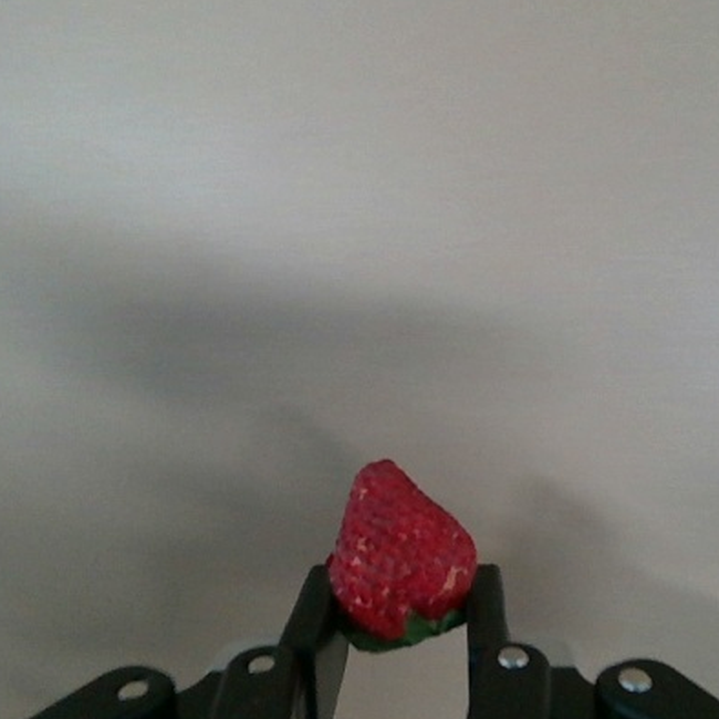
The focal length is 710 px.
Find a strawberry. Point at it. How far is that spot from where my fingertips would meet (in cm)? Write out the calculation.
Where the fingertips would meet: pixel (404, 604), depth ≈ 16.4 cm
Strawberry: pixel (400, 564), depth ≈ 13.5 cm
Forward = object depth − fingertip depth = 13.5 − 16.4 = -2.9 cm
Right of the fingertips ≈ 0.1 cm
Down from the fingertips ≈ -1.8 cm
Total distance = √(forward² + right² + down²) = √((-2.9)² + 0.1² + (-1.8)²) = 3.4 cm
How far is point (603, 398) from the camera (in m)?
0.21
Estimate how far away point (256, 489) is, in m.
0.23
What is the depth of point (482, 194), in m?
0.21
